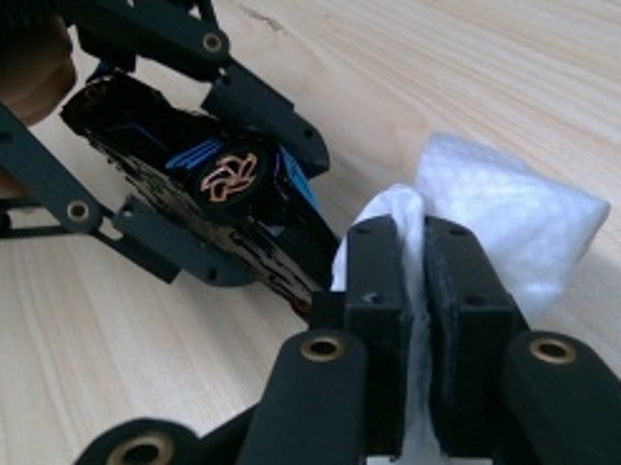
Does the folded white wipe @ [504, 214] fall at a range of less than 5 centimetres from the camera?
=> no
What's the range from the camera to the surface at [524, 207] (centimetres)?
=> 9.0 centimetres
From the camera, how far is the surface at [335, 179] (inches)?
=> 8.8 inches
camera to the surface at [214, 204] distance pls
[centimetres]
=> 13.7 centimetres
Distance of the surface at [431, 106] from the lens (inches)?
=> 9.0 inches
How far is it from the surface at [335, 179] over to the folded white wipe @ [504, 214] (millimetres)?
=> 135 millimetres
